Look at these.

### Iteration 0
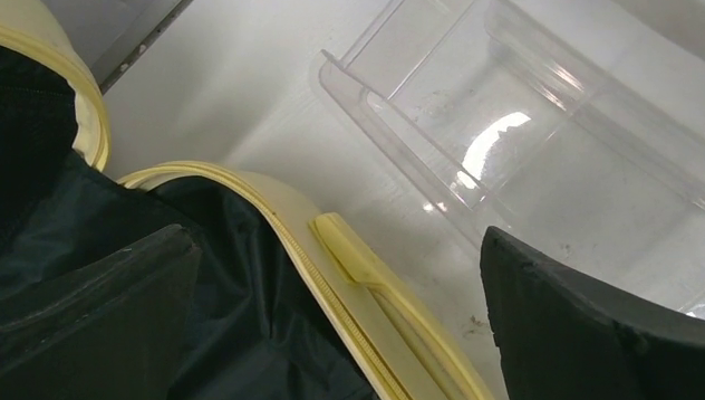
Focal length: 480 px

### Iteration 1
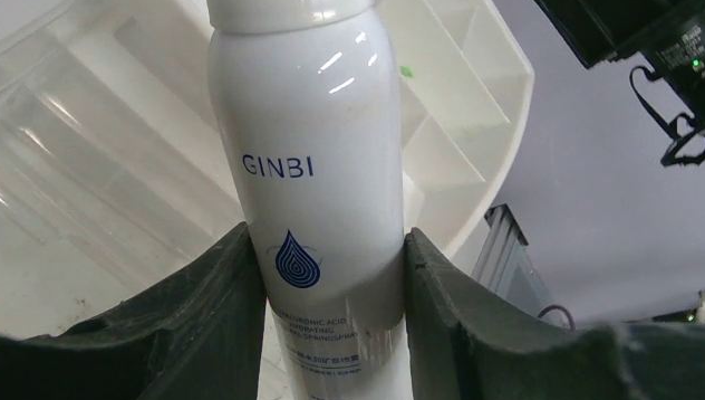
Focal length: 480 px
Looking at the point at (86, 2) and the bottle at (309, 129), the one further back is the point at (86, 2).
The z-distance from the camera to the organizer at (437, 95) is 0.320 m.
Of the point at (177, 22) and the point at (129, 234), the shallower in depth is the point at (177, 22).

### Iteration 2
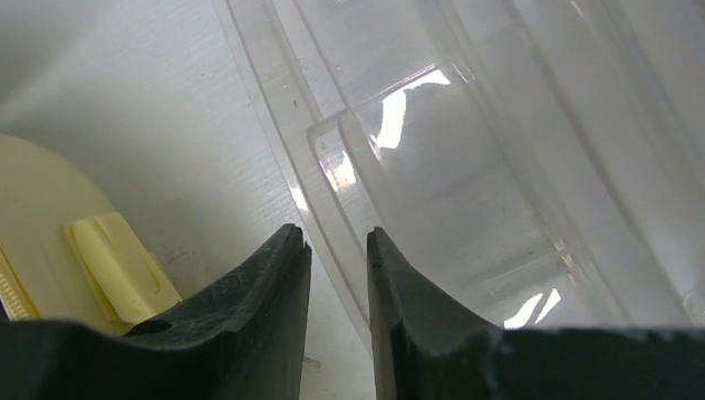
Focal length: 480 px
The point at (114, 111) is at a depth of 0.276 m.
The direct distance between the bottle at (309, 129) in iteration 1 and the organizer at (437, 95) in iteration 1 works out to 0.238 m.
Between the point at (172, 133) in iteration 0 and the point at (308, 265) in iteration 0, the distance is 0.230 m.

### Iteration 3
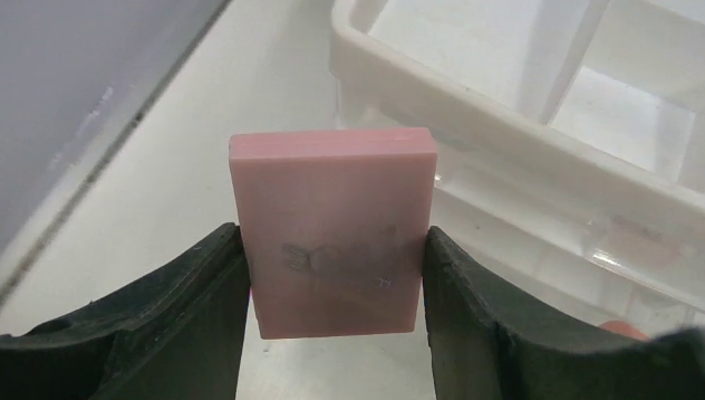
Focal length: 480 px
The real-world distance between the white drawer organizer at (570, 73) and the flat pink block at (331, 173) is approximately 0.144 m.

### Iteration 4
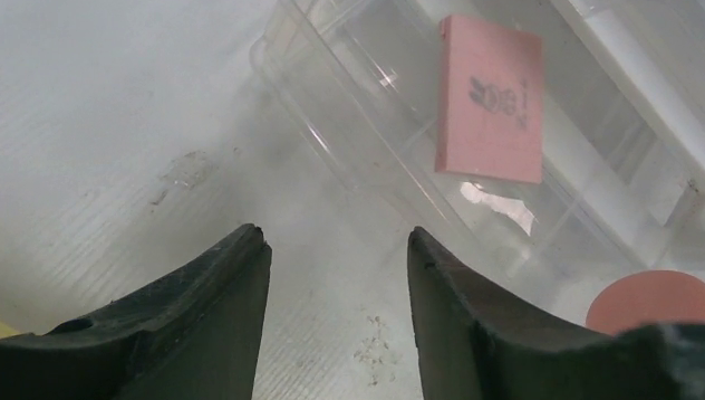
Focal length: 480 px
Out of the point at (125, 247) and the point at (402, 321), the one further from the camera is the point at (402, 321).

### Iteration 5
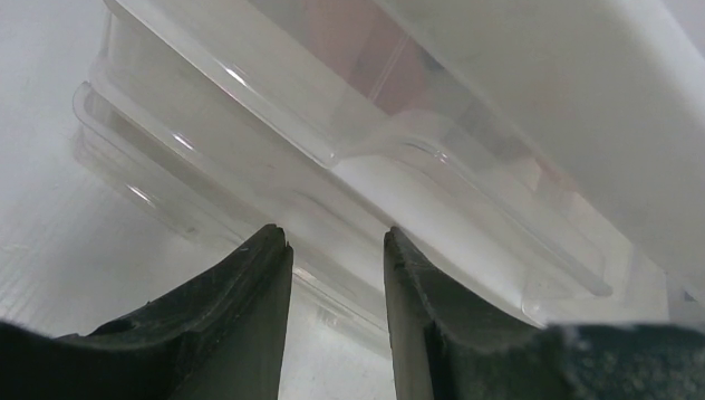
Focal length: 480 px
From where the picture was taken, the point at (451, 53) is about 0.080 m away.
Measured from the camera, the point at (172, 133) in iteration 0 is 0.419 m away.
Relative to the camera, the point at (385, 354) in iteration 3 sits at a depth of 0.382 m.
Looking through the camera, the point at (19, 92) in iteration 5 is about 0.216 m away.
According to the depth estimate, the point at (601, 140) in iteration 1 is 0.695 m from the camera.
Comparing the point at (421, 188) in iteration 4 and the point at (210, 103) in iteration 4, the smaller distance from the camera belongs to the point at (210, 103) in iteration 4.
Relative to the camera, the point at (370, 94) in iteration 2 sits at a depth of 0.256 m.
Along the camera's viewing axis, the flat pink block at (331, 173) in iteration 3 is 0.116 m out.
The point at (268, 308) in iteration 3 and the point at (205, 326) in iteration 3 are 0.045 m apart.
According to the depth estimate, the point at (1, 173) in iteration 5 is 0.208 m from the camera.
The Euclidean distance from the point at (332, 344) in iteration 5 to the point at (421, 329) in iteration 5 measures 0.213 m.
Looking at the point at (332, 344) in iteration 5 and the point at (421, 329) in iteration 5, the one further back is the point at (332, 344) in iteration 5.
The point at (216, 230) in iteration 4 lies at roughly 0.255 m from the camera.
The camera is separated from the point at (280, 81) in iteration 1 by 0.093 m.
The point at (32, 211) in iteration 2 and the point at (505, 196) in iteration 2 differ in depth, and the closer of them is the point at (32, 211) in iteration 2.
